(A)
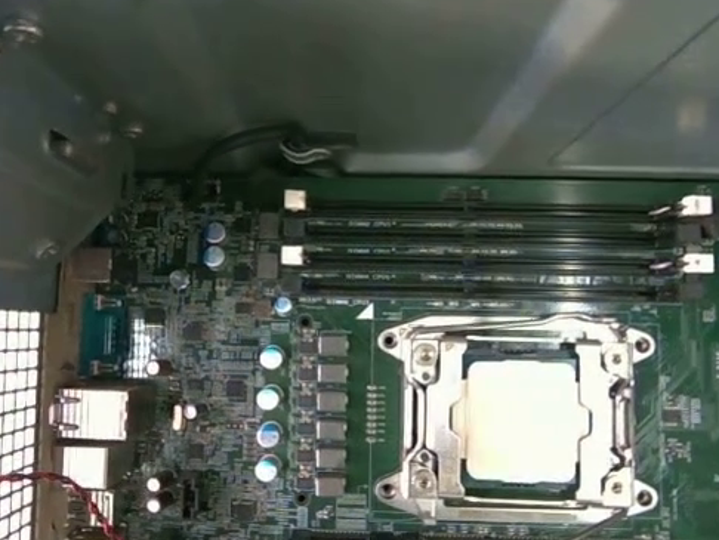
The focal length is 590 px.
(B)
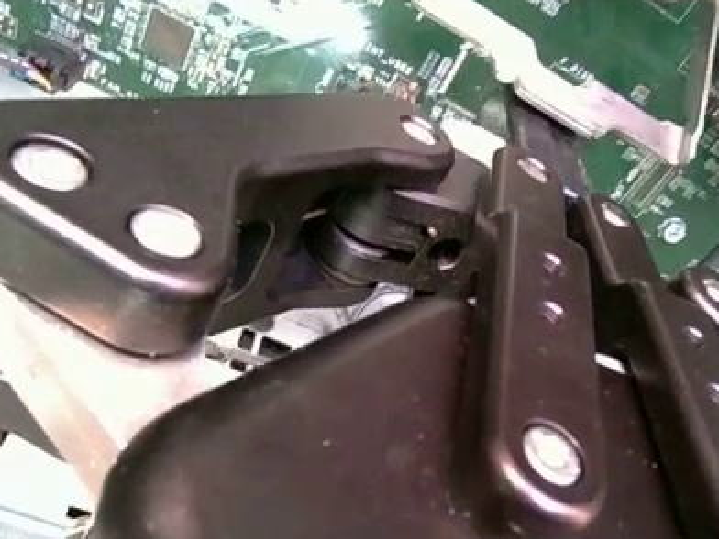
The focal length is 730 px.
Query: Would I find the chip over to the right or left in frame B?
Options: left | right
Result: left
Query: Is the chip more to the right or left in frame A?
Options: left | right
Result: right
